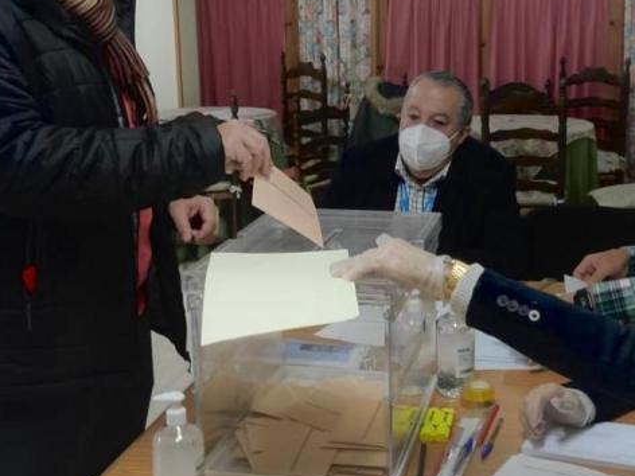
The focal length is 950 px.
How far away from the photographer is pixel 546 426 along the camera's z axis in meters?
1.55

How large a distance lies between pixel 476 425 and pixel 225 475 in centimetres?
42

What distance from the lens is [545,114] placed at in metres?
5.45

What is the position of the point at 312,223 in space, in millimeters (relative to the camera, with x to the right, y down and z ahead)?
(-6, -20, 1339)

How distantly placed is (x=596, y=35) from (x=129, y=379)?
4.70m

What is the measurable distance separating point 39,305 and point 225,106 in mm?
4662

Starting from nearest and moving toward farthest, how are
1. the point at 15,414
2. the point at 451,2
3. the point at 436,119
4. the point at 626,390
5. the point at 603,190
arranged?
1. the point at 626,390
2. the point at 15,414
3. the point at 436,119
4. the point at 603,190
5. the point at 451,2

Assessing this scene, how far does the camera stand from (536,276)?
2900mm

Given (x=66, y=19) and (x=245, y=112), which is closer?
(x=66, y=19)

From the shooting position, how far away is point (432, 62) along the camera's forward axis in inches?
232

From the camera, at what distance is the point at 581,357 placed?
1297 millimetres

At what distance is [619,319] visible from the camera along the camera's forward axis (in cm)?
194

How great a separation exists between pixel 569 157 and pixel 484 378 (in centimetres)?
366

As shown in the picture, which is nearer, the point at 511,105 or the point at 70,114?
the point at 70,114

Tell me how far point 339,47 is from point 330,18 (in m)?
0.19

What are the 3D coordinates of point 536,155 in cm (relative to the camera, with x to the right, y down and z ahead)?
(120, -45, 514)

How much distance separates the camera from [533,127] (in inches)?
205

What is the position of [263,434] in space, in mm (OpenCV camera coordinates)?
(-79, 289, 1417)

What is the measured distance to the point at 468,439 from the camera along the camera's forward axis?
1481mm

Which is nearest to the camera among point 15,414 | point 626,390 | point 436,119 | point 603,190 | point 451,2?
point 626,390

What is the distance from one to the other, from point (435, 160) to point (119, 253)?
1363 millimetres

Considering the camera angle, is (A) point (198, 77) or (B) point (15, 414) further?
(A) point (198, 77)

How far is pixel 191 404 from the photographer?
5.47 ft
